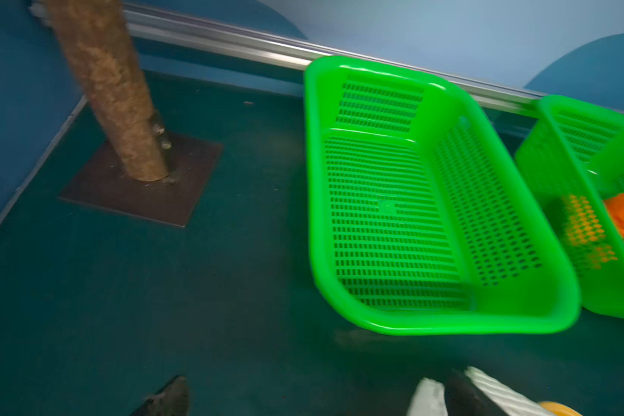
Question: how far ahead along the gripper direction is the green perforated basket at (436,250)
Answer: 23.2 cm

Question: To grab the green perforated basket at (436,250), do I steer left or right?
Answer: Right

